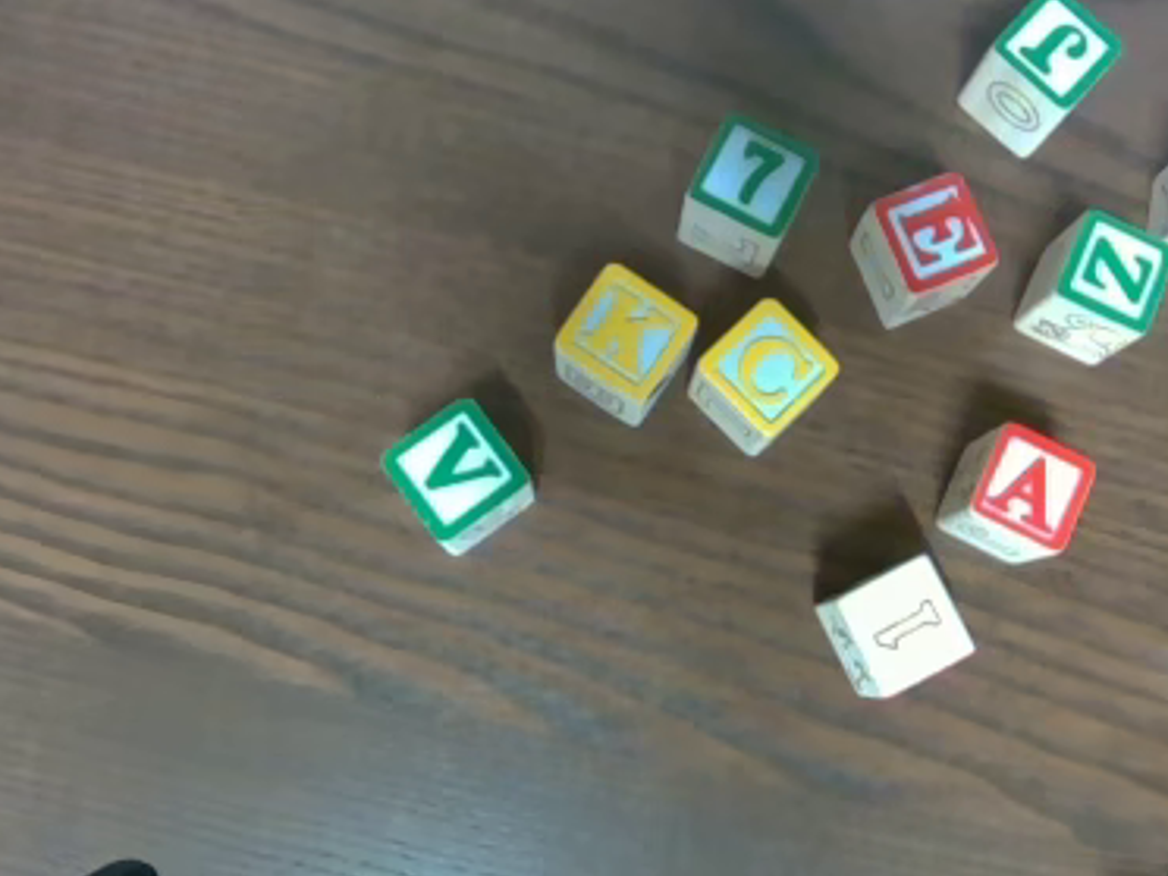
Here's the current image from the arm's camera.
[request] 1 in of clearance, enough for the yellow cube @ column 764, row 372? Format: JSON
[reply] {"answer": false}
